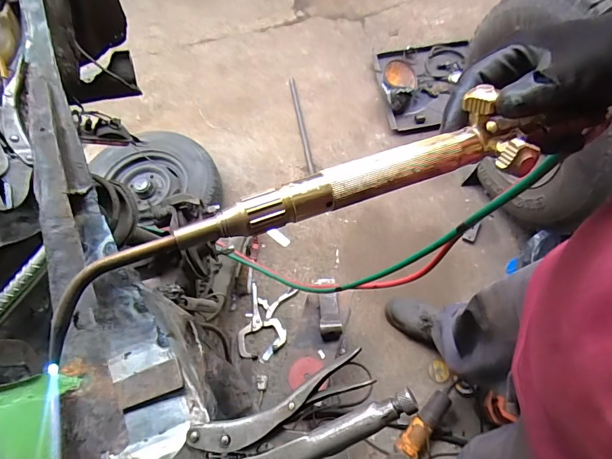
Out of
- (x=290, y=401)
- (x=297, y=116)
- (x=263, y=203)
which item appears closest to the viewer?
(x=263, y=203)

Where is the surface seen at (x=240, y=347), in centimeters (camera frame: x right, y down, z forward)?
(-21.9, 39.9, 134.4)

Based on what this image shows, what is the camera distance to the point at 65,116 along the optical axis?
47.7cm

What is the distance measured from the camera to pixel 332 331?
1062 mm

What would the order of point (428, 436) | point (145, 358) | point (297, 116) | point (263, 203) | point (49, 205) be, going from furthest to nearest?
point (297, 116) > point (428, 436) > point (145, 358) > point (49, 205) > point (263, 203)

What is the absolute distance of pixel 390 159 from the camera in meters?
0.274

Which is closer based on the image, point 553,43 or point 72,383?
point 553,43

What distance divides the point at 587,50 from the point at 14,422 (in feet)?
1.610

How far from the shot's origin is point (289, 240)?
1.524 meters

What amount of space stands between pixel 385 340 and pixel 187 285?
680 mm

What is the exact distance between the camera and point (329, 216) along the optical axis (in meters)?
1.557

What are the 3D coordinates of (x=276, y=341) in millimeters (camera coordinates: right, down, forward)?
(-100, 381, 1349)

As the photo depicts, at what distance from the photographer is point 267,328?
1364mm

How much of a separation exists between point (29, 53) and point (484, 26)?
4.179ft

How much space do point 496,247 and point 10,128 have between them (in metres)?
1.505

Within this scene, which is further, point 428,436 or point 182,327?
point 428,436

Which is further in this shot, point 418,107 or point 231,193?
point 418,107

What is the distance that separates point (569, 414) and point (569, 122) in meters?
0.237

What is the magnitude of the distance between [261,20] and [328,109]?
0.665 meters

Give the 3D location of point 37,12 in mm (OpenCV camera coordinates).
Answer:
(-363, -294, 537)

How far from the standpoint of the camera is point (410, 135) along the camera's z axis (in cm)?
172.9

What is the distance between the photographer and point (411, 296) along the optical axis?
4.591ft

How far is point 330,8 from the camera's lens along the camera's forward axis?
2.221m
